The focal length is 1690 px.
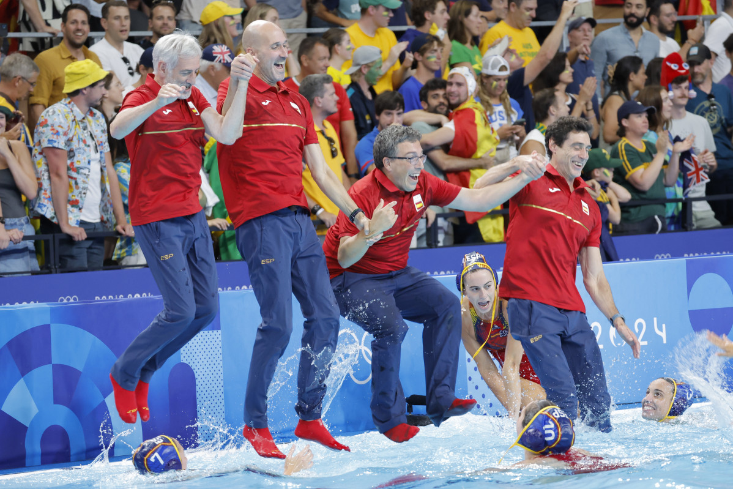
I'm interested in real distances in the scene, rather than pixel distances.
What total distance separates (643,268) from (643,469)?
19.3ft

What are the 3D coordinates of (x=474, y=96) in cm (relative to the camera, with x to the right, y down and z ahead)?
(124, -170, 1942)

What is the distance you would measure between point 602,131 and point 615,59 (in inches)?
84.5

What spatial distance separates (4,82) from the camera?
52.1 feet

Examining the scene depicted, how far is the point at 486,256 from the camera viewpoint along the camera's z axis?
17922mm

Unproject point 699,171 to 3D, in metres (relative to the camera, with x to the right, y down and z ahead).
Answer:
(4.20, -0.92, 21.37)

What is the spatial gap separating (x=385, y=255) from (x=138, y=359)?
2033mm

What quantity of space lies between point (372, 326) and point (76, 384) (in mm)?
2669

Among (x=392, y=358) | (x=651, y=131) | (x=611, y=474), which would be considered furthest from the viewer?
(x=651, y=131)

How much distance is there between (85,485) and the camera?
36.8ft

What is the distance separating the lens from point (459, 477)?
10.6 meters

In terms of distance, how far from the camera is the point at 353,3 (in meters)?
21.2

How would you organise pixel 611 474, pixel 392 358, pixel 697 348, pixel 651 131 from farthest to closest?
pixel 651 131, pixel 697 348, pixel 392 358, pixel 611 474

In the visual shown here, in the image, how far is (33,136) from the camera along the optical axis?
1628cm

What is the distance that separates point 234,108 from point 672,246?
10397 millimetres

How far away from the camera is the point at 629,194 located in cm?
1997

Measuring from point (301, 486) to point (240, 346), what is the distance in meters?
3.54

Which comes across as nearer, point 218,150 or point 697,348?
point 218,150

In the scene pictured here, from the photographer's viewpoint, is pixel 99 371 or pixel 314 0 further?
pixel 314 0

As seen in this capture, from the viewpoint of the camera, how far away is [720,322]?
16375 mm

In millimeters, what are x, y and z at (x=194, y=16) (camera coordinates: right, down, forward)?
(-1987, -2633, 19500)

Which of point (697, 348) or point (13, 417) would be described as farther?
point (697, 348)

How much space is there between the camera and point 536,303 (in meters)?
12.0
